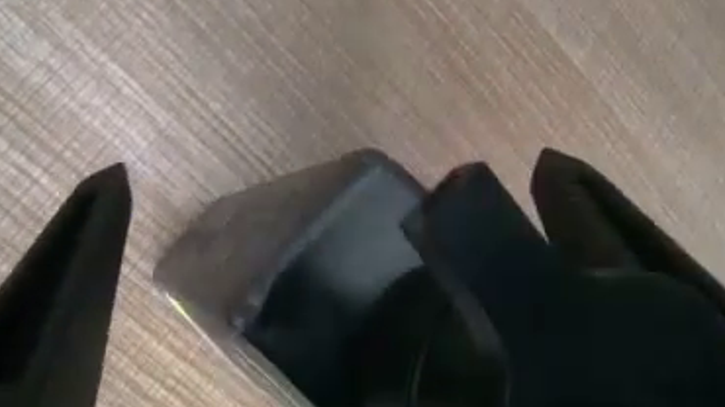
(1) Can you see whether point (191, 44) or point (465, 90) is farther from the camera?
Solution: point (465, 90)
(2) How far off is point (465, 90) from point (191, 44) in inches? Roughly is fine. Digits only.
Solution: 4
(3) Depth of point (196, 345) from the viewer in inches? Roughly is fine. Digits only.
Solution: 7
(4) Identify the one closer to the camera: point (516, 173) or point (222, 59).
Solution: point (222, 59)
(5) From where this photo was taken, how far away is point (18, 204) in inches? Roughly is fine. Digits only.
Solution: 6
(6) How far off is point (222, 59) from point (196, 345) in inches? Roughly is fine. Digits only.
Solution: 3
